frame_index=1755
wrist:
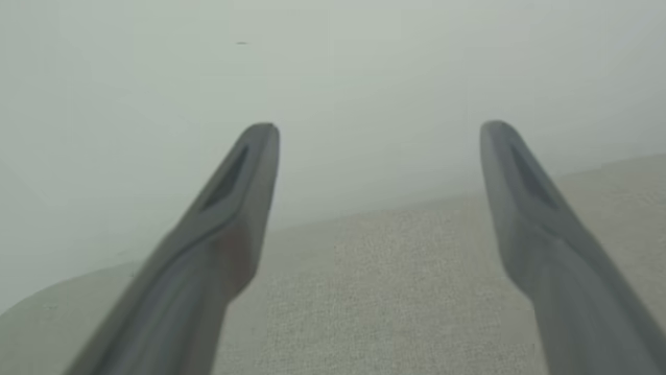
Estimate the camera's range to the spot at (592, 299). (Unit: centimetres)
6.4 cm.
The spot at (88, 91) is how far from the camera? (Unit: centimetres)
66.6 cm.
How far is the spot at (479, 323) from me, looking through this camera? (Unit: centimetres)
34.2 cm.
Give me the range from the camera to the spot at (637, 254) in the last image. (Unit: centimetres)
35.5 cm.
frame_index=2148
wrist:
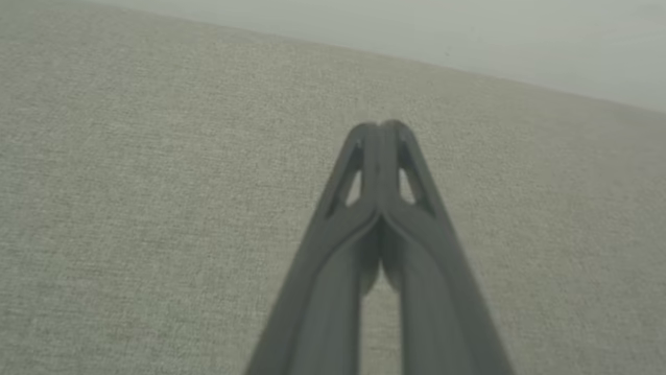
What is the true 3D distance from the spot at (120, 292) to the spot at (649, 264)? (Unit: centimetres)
28.6 cm.
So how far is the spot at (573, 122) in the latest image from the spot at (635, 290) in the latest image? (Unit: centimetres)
19.2 cm.
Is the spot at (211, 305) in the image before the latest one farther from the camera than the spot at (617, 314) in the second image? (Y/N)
N.
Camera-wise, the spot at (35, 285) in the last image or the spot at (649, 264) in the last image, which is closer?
The spot at (35, 285) in the last image.
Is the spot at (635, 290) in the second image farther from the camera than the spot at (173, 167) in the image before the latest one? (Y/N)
N.
